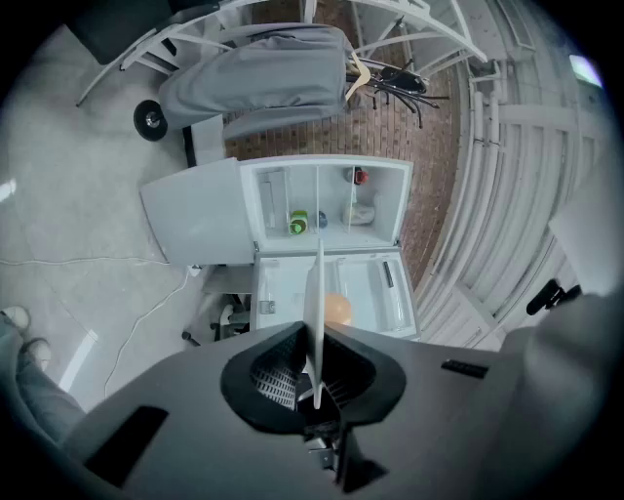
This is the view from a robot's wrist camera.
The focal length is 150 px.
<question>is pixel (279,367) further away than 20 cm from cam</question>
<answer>no</answer>
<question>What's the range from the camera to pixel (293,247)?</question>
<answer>77.8 cm</answer>
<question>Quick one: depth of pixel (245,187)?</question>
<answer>61.5 cm</answer>
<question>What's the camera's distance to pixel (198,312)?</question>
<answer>101.5 cm</answer>
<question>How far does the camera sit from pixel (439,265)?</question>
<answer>139.8 cm</answer>
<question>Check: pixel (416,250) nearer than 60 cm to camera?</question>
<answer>no</answer>
